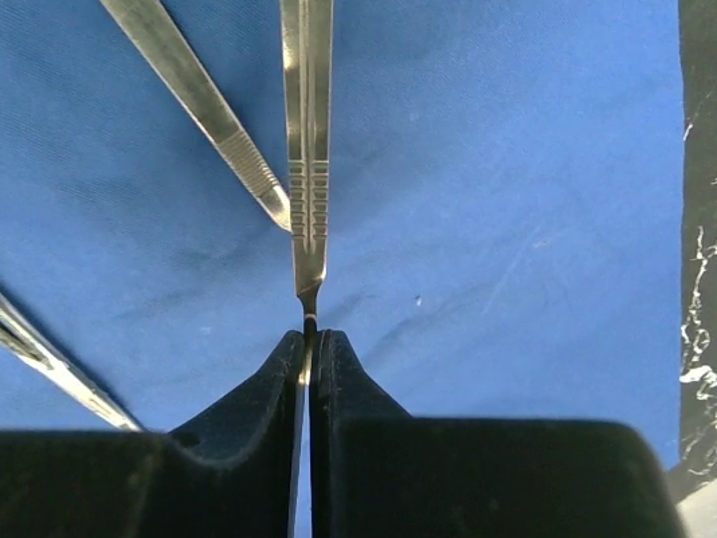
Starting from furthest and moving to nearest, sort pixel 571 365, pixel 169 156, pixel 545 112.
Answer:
pixel 571 365 > pixel 545 112 > pixel 169 156

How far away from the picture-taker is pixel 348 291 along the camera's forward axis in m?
0.195

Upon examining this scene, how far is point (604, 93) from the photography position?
189mm

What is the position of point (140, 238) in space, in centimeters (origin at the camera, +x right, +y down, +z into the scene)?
(-6.4, -0.9, 15.2)

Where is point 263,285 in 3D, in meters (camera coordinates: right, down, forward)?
(-0.032, 0.005, 0.179)

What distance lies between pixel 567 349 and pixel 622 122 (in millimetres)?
125

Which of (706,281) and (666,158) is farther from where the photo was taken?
(706,281)

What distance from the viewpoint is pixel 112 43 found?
0.122 metres

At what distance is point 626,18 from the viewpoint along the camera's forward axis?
0.175m

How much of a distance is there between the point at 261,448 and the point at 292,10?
0.282 feet

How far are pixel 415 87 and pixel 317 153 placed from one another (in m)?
0.055

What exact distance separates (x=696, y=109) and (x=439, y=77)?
13.2 cm

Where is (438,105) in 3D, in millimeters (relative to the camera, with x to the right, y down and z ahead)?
(25, -51, 166)

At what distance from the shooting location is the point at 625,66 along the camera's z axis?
7.32 inches

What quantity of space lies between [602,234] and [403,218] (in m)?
0.101

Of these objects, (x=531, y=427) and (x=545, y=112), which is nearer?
(x=531, y=427)

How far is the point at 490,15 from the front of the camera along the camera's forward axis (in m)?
0.156

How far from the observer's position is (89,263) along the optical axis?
0.492 feet

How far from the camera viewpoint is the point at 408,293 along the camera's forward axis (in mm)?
208

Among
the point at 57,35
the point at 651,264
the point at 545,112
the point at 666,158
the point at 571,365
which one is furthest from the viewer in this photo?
the point at 571,365

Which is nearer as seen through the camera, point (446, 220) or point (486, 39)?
point (486, 39)

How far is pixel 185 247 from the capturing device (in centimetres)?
15.9

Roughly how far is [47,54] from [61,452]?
120 millimetres
